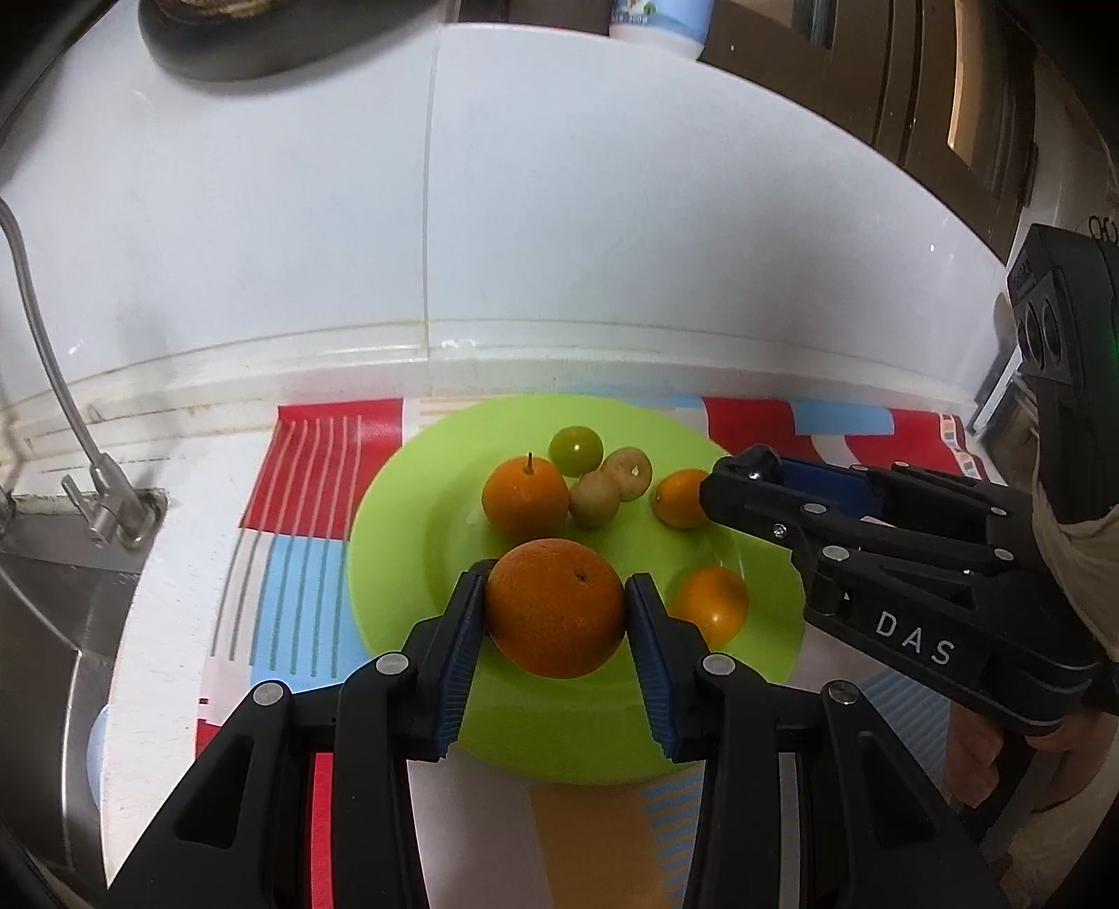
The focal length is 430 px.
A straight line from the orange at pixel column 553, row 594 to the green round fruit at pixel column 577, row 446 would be 135 mm long.
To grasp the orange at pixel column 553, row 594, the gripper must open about 37 mm.
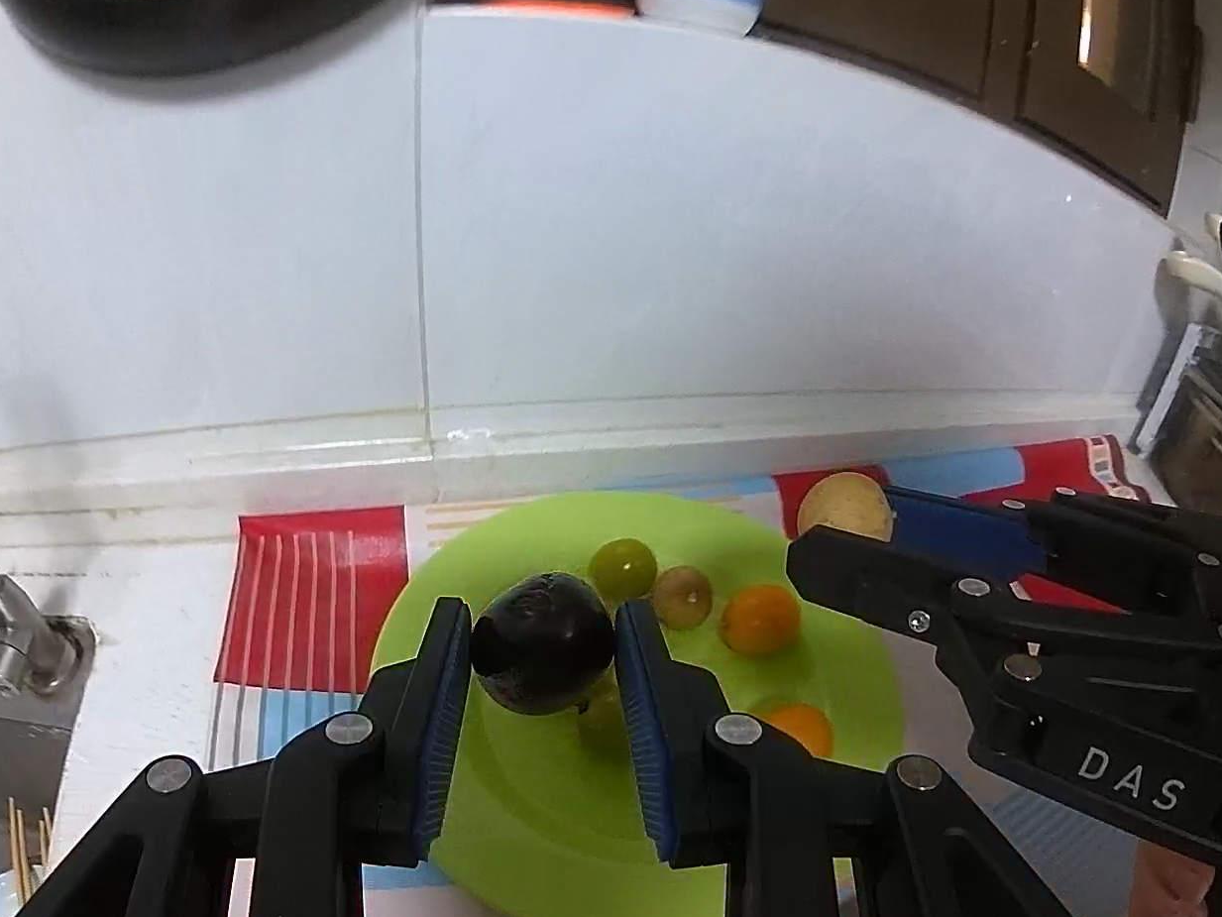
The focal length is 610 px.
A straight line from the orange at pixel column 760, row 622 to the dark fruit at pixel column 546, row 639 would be 165 mm long.
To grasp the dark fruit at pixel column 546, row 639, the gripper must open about 28 mm.
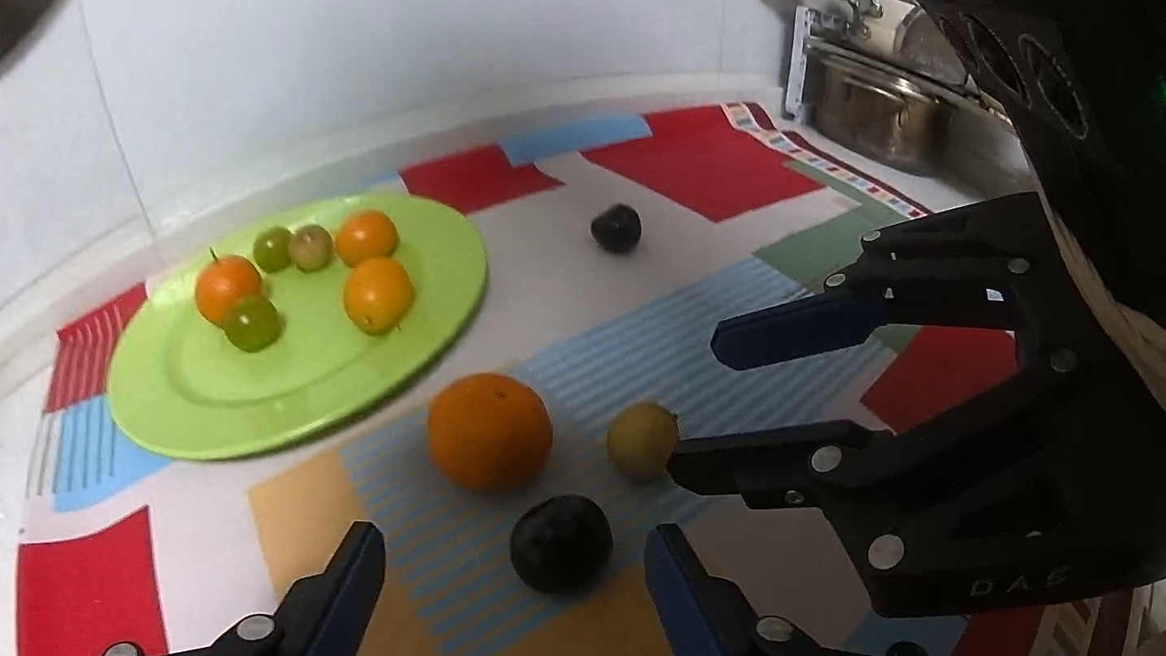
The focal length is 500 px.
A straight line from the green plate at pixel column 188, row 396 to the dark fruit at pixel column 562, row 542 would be 189 mm long.
